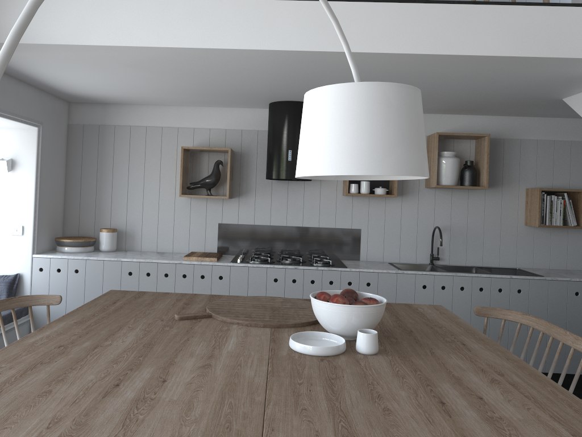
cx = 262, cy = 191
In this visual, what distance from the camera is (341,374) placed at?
1625mm

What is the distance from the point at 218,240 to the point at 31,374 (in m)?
3.25

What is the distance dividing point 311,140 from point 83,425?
3.36 feet

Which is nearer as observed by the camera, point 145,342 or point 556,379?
point 145,342

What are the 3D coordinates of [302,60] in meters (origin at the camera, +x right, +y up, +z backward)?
(0.24, 0.80, -3.04)

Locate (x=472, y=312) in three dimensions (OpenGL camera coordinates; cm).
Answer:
(172, -98, -410)

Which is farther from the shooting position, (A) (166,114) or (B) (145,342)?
(A) (166,114)

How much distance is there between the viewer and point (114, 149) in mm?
4815

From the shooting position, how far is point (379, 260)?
15.4 feet

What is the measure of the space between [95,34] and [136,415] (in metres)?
2.29

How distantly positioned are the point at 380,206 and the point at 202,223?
1.68m

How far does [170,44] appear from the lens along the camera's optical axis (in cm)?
288

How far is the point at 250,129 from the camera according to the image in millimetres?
4775

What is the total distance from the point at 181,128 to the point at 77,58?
1646 millimetres

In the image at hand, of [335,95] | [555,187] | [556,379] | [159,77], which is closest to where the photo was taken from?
[335,95]

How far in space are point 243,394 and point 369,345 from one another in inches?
23.6

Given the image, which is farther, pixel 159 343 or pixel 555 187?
pixel 555 187

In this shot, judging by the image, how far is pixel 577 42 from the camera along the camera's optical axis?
279cm

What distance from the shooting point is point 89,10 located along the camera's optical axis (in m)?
2.90

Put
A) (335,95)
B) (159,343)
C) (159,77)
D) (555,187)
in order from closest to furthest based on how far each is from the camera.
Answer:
1. (335,95)
2. (159,343)
3. (159,77)
4. (555,187)

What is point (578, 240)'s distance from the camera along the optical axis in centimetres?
463

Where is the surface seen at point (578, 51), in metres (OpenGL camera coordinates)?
(1.76, 0.78, -2.79)

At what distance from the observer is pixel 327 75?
3.41m
